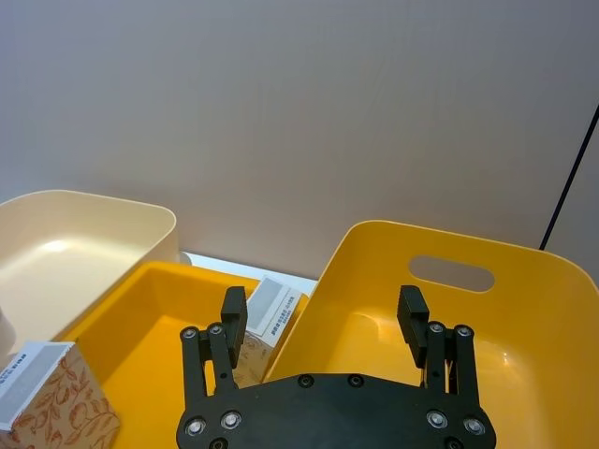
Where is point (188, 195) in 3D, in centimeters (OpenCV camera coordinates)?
(-14.4, -3.6, 47.1)

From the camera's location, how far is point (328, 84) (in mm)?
346

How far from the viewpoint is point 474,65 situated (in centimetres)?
30.1

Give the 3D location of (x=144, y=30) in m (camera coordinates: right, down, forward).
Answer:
(-0.162, -0.201, 0.376)

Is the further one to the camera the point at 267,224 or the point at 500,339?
the point at 267,224

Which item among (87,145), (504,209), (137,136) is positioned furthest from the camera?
(87,145)

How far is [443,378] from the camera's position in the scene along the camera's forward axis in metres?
0.13

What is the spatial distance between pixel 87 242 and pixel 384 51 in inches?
18.10

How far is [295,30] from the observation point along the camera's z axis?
1.087 feet

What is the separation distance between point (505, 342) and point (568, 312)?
78mm

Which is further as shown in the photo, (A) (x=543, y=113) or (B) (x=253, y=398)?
(A) (x=543, y=113)

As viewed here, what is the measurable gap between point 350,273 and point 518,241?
170 millimetres

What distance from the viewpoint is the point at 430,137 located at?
0.34 metres

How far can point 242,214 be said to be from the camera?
0.46m

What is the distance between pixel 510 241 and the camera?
0.37 meters

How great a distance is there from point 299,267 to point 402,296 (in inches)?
12.38

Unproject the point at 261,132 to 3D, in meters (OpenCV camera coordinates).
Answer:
(-0.042, -0.099, 0.394)

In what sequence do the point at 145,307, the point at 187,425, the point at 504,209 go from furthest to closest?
the point at 145,307, the point at 504,209, the point at 187,425

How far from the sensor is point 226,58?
36.5 cm

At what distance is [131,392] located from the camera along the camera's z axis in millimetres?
327

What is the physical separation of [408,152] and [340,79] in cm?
9.6

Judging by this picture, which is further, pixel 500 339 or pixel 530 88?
pixel 500 339

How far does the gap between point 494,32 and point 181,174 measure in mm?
358
